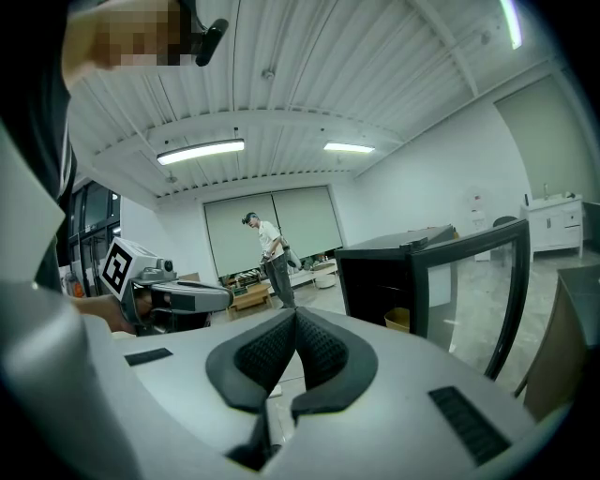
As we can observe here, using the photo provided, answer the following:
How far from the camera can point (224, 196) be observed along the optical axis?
10.608 ft

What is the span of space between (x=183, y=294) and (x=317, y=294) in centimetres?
281.2

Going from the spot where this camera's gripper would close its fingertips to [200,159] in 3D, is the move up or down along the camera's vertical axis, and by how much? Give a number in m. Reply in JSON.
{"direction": "up", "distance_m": 1.478}

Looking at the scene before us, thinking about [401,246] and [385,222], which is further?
[385,222]

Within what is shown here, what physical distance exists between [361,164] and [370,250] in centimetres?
463.9

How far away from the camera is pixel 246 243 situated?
11.282ft

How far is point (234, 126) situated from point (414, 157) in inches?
152.28

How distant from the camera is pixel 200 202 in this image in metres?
3.02

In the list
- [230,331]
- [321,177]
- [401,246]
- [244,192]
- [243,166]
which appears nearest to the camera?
[230,331]

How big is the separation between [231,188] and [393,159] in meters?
4.35

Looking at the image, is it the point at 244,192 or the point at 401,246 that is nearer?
the point at 401,246

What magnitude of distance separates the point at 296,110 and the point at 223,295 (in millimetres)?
2524

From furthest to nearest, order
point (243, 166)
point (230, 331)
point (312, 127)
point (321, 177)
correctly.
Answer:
1. point (321, 177)
2. point (243, 166)
3. point (312, 127)
4. point (230, 331)

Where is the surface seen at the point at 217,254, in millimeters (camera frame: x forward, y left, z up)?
(3221, 1991, -430)

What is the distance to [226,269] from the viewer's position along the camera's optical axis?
3256 mm

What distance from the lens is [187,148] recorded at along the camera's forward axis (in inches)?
51.73

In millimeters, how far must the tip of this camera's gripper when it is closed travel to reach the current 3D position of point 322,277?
3131

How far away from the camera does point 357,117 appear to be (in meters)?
2.05

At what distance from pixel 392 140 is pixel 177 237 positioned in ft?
18.21

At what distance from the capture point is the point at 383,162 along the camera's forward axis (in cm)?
343.9

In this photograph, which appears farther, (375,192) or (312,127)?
(375,192)

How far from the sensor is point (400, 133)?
2.60 m

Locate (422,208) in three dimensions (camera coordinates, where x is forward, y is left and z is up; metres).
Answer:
(2.777, -2.993, 0.692)

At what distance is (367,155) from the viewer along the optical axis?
348.1cm

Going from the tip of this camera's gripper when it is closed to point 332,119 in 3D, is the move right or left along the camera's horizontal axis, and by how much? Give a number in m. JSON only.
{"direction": "right", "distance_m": 0.579}

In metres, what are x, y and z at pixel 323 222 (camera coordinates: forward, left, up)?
(4.117, -0.736, 0.425)

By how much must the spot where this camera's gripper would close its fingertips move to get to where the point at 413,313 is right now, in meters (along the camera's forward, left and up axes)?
(0.151, -0.279, -0.128)
